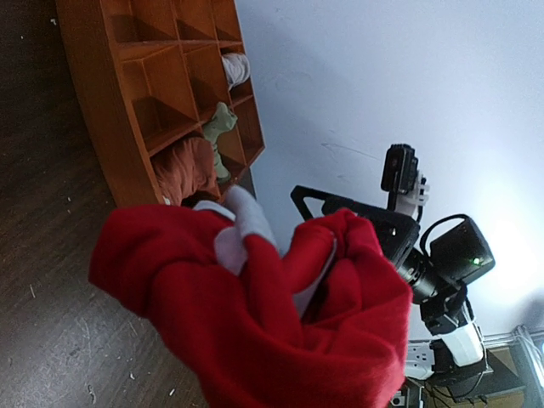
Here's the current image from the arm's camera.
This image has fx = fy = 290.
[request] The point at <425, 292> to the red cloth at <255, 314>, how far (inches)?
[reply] 11.7
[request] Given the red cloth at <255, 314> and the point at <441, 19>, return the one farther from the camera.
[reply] point at <441, 19>
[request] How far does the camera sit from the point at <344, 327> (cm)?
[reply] 7.2
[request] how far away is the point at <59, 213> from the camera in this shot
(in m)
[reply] 0.158
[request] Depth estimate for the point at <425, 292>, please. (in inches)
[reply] 11.8
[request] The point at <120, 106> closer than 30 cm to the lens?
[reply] yes
